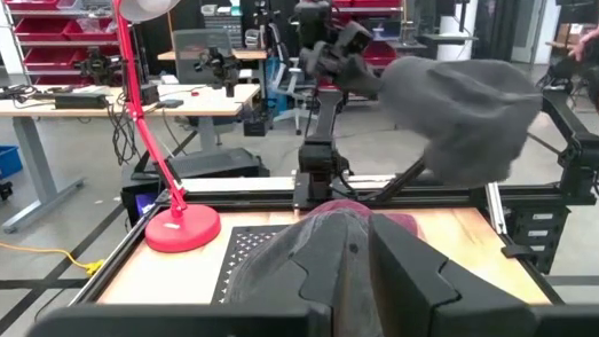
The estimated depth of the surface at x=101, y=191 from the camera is 3.0 m.
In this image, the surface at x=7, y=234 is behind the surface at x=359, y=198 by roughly 1.7 m.
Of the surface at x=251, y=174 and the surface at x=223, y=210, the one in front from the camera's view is the surface at x=223, y=210.
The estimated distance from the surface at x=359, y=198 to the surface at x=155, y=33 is 3.5 m.
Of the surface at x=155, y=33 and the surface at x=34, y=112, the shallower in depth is the surface at x=34, y=112.
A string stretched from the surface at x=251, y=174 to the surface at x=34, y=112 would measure 1.3 m.
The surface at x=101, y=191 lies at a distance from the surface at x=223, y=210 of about 2.5 m.
